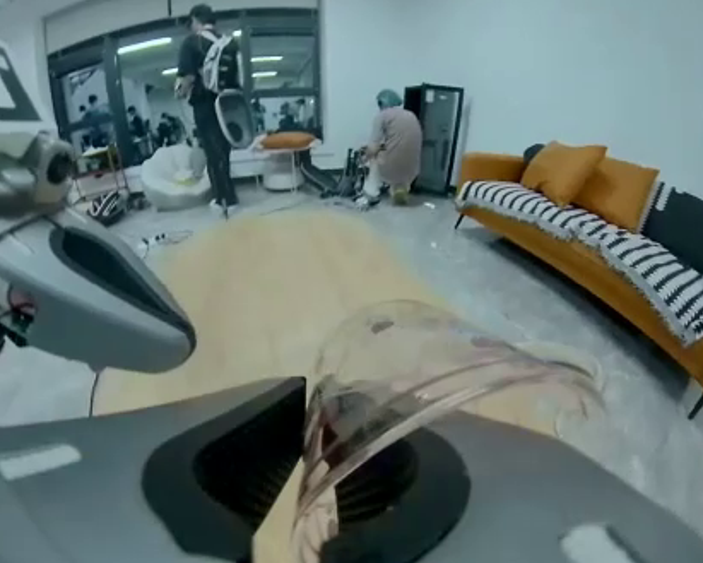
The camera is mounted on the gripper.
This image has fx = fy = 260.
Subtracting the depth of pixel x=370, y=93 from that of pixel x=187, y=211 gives -0.61 m.
